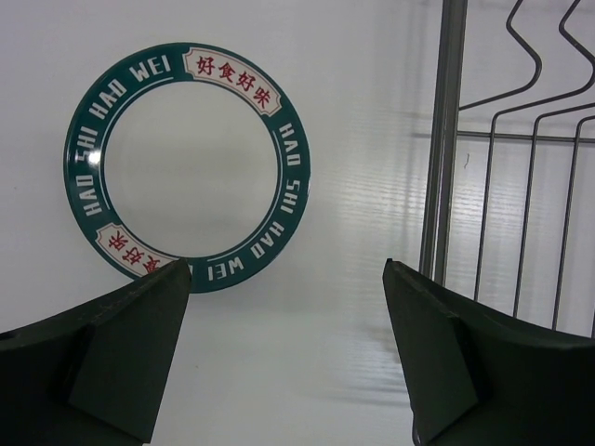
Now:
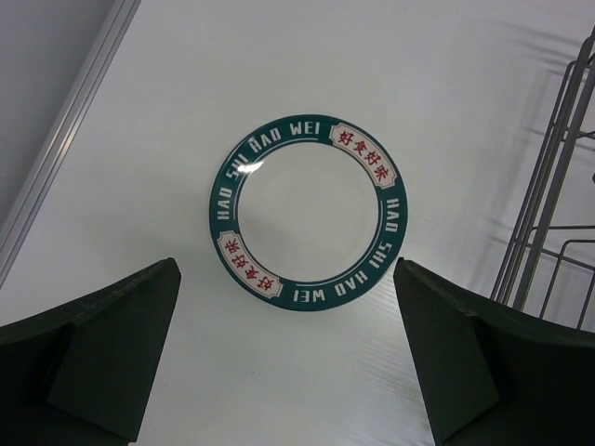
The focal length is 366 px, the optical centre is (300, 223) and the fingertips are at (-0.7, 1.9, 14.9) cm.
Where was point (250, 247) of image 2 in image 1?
[139, 235]
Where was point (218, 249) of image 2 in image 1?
[100, 251]
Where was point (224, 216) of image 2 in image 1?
[95, 210]
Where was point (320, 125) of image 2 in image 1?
[168, 59]
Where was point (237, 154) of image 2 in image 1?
[79, 128]
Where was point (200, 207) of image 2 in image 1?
[60, 208]
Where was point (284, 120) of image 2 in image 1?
[121, 65]
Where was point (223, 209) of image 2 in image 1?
[90, 201]
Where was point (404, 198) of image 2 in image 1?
[298, 120]
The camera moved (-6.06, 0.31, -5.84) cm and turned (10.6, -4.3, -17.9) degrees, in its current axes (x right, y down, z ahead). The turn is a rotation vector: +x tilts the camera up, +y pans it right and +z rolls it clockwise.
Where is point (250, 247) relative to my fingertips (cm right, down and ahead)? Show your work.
In image 1: (139, 235)
Lens distortion: small
With the camera's turn undone = (139, 235) rotated by (-10.6, 4.3, 17.9) degrees = (163, 256)
Disparity in x = 163 − 250 = -87 px
Pixels from centre = 163 − 300 = -137 px
Depth = (focal length × move right − pixels from centre × move ahead) ÷ disparity = (366 × (-6.06) − (-137) × (-5.84)) ÷ (-87) = (-2217.96 − 800.08) ÷ (-87) = -3018.04 ÷ (-87) = 34.7 cm
Right of the camera = (x − centre x) × depth ÷ focal length = (250 − 300) × 34.7 ÷ 366 = -4.7 cm
Down from the camera = (y − centre y) × depth ÷ focal length = (247 − 223) × 34.7 ÷ 366 = 2.3 cm
Offset = (right, down, depth) − fingertips = (-4.7, 2.3, 34.7) − (-0.7, 1.9, 14.9) = (-4.0, 0.4, 19.8) cm
Is that point where the fingertips would close? no
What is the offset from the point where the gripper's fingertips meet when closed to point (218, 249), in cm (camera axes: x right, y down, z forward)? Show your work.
In image 1: (100, 251)
Lens distortion: small
With the camera's turn undone = (100, 251) rotated by (-10.6, 4.3, 17.9) degrees = (122, 259)
Disparity in x = 122 − 218 = -96 px
Pixels from centre = 122 − 300 = -178 px
Depth = (focal length × move right − pixels from centre × move ahead) ÷ disparity = (366 × (-6.06) − (-178) × (-5.84)) ÷ (-96) = (-2217.96 − 1039.52) ÷ (-96) = -3257.48 ÷ (-96) = 33.9 cm
Right of the camera = (x − centre x) × depth ÷ focal length = (218 − 300) × 33.9 ÷ 366 = -7.6 cm
Down from the camera = (y − centre y) × depth ÷ focal length = (249 − 223) × 33.9 ÷ 366 = 2.4 cm
Offset = (right, down, depth) − fingertips = (-7.6, 2.4, 33.9) − (-0.7, 1.9, 14.9) = (-6.9, 0.5, 19.0) cm
Is that point where the fingertips would close? no
